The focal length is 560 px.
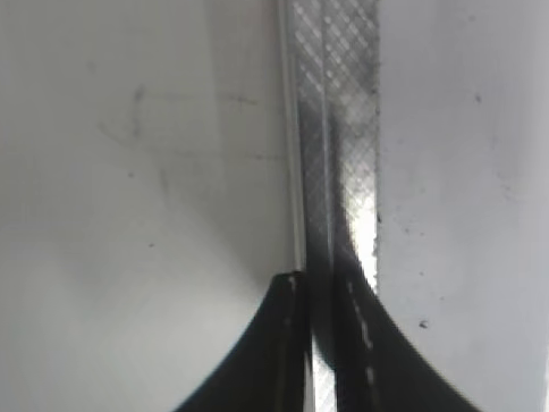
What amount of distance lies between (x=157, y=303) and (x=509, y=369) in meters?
0.088

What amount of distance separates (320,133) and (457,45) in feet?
0.109

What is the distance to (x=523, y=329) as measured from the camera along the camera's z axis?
0.137 meters

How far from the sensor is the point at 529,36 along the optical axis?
10.8 centimetres

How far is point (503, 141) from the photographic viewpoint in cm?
11.6

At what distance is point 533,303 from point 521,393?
0.088 feet

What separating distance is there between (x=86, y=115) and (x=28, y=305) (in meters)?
0.043

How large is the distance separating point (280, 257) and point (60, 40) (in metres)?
0.059

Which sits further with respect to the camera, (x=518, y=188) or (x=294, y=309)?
(x=518, y=188)

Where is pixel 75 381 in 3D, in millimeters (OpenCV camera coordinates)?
(-44, 38, 129)

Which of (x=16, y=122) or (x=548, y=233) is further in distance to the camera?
(x=548, y=233)

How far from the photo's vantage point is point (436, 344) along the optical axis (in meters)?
0.135

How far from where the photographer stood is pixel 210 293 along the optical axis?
0.408 ft

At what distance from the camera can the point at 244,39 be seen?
0.098 meters

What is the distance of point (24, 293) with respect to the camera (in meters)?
0.119

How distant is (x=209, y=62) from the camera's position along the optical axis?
100 millimetres

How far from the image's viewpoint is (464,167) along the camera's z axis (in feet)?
0.385

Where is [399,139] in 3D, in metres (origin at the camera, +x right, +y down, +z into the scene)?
(0.025, -0.013, 0.108)

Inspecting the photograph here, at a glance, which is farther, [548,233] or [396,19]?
[548,233]

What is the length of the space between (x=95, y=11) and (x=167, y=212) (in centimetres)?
4.0

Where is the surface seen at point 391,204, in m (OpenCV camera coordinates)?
(0.024, 0.000, 0.113)
